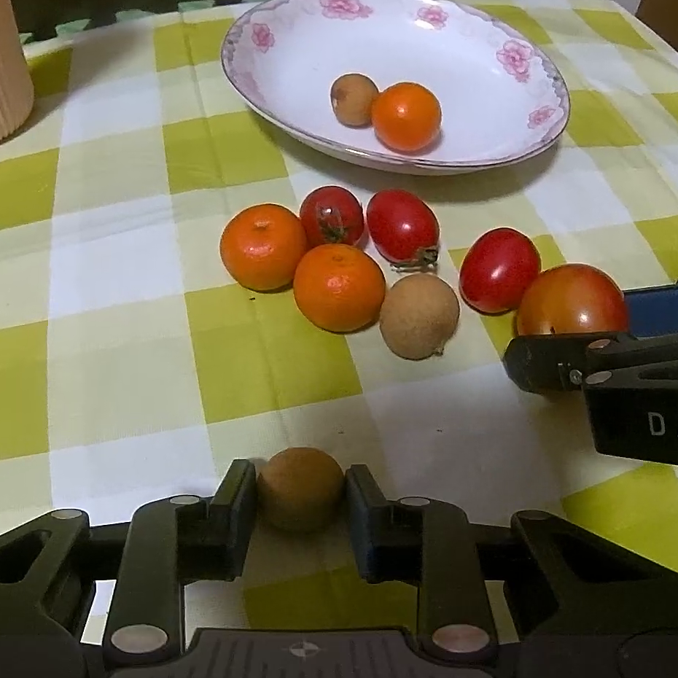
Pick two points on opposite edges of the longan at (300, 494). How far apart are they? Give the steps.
Real size ≈ 2.5 cm
Endpoints: (300, 447), (300, 534)
Size in the image = 534 − 447 = 87 px
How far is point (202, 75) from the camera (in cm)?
28.4
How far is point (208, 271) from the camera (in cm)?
21.3
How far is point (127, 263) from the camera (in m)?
0.213
